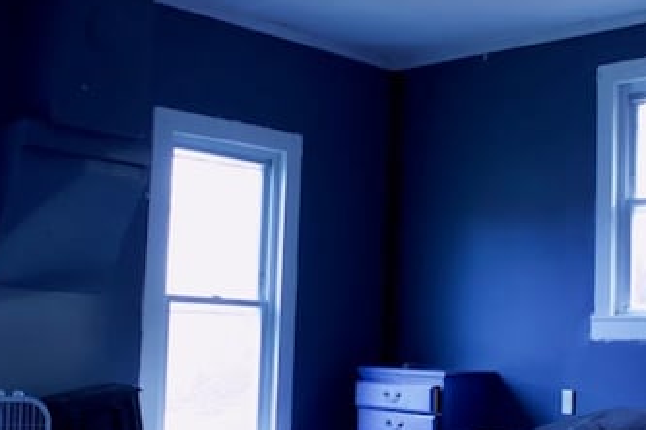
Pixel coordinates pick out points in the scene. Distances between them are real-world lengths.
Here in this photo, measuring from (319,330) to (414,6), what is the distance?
181 centimetres

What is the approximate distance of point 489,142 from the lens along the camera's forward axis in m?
5.82

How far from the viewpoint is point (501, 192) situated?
573 centimetres

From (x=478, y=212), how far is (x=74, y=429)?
2503mm

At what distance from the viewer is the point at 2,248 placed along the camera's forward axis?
453 centimetres

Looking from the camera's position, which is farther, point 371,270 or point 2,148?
point 371,270

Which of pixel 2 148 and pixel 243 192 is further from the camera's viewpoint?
pixel 243 192

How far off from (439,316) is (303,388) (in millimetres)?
884

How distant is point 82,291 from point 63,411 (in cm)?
59

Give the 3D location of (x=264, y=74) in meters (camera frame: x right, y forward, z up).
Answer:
(-0.31, 5.65, 0.74)

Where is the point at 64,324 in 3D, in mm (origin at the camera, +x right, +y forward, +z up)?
(-1168, 4826, -499)

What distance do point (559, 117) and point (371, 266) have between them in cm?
141

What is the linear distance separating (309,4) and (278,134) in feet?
2.39

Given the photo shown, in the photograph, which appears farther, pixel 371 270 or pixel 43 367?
pixel 371 270

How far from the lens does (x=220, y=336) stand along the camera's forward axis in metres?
5.44

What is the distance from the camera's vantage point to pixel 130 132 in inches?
186

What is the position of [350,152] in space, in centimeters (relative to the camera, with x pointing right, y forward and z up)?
(16, 607, 36)

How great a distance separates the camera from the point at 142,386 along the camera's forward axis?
505 centimetres

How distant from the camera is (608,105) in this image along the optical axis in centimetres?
525

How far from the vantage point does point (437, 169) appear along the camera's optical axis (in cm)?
607

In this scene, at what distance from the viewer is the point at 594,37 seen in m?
5.39
